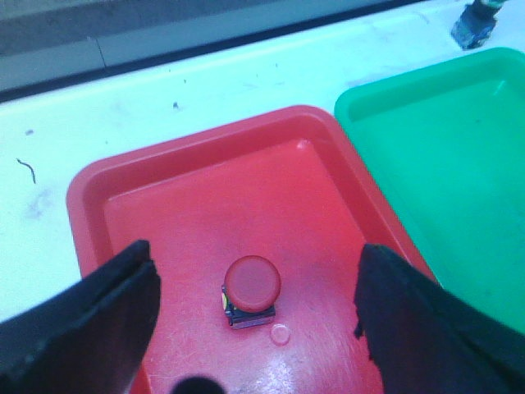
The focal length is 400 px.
Estimate the red button's real width, not how big it looks in the image.

3.7 cm

what depth is the green tray at (436, 131) at

44.5 cm

Not the pixel distance, the real one: how far is the green tray at (436, 131) from the red button at (252, 281)?

29.0 cm

